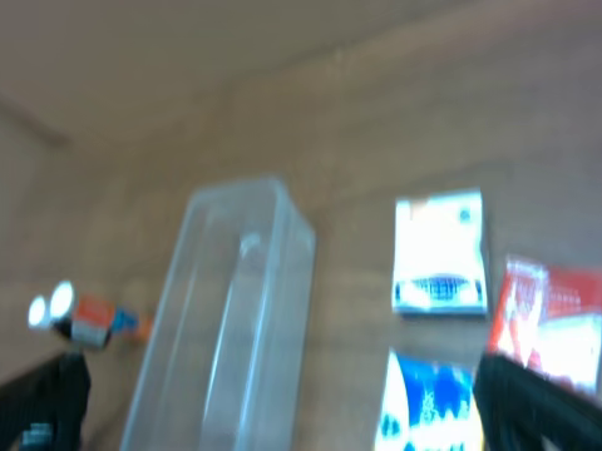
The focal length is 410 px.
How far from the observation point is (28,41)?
711 millimetres

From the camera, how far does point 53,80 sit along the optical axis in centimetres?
79.4

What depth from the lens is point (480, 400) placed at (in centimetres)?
9.5

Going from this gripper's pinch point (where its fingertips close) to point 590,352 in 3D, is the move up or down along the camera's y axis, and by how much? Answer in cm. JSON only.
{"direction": "down", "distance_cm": 5.5}

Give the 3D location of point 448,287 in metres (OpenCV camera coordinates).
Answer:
(0.125, 0.053, 0.355)

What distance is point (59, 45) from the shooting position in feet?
2.330

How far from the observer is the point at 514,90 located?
1.483 feet

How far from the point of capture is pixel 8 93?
85.0cm

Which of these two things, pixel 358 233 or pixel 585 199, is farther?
pixel 358 233

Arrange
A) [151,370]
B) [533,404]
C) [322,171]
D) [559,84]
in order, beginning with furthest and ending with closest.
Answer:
1. [322,171]
2. [559,84]
3. [151,370]
4. [533,404]

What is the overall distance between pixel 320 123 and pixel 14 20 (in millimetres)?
577

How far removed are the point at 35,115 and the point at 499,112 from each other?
0.964m

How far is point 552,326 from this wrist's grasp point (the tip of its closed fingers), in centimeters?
29.7

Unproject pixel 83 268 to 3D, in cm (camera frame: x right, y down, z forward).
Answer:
(-38.4, 7.6, 69.3)

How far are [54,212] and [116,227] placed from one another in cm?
24.2

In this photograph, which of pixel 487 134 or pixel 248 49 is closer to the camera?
pixel 487 134

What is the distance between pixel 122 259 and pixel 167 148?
0.219 m

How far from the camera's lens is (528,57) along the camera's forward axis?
46.2 cm

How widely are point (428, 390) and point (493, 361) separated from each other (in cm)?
26.9

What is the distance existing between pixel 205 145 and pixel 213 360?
1.184ft

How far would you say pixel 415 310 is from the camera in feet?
1.209

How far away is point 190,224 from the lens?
462mm

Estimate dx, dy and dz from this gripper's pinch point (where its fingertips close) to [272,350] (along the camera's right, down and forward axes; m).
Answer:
(-0.020, 0.081, 0.280)

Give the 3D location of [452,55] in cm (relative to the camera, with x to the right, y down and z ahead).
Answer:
(18.7, -21.1, 51.5)

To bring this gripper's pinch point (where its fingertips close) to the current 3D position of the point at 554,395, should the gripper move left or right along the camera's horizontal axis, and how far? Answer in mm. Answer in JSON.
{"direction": "right", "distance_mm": 49}

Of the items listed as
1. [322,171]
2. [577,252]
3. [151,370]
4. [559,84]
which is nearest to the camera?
[577,252]
